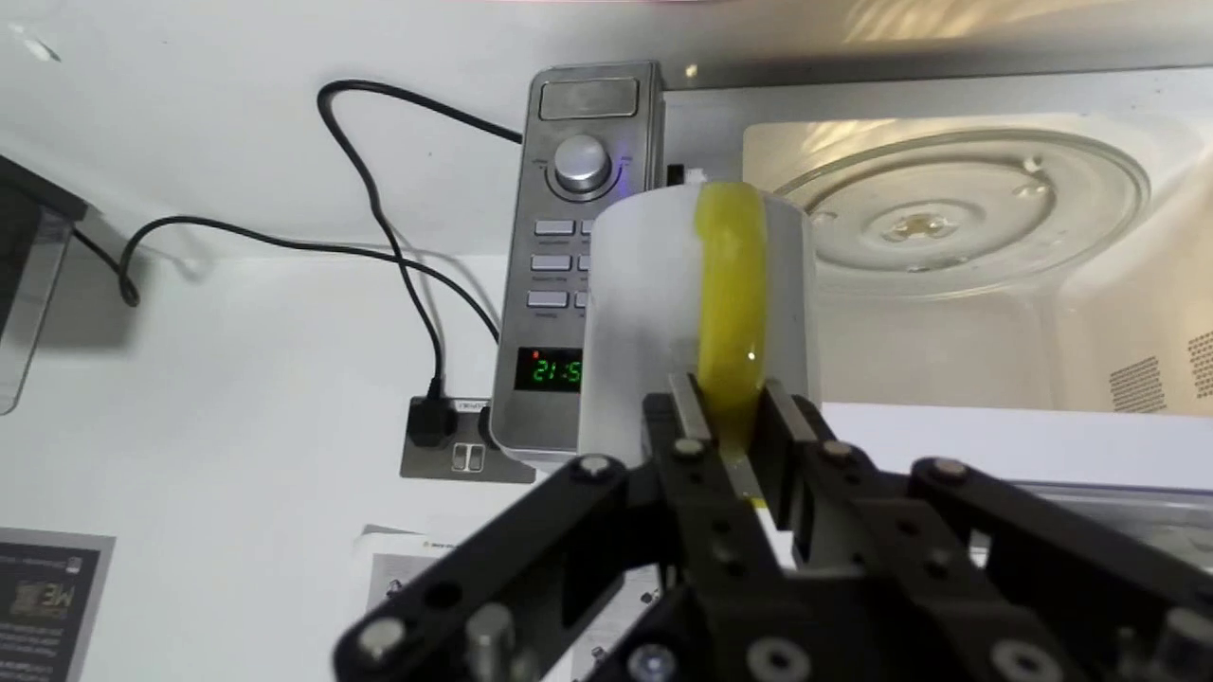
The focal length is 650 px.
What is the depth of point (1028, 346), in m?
0.59
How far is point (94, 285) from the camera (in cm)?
78.7
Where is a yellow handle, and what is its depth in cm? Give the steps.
Position in the image: (731, 214)
Opposite edges: (730, 183), (733, 452)
Span in the image = sqrt((733 - 730)**2 + (452 - 183)**2) = 269 px
True span ~ 7.0 cm
Distance from the camera = focal length * true span / span in the image = 650 * 7.0 / 269 = 16.9 cm
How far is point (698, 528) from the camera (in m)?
0.10
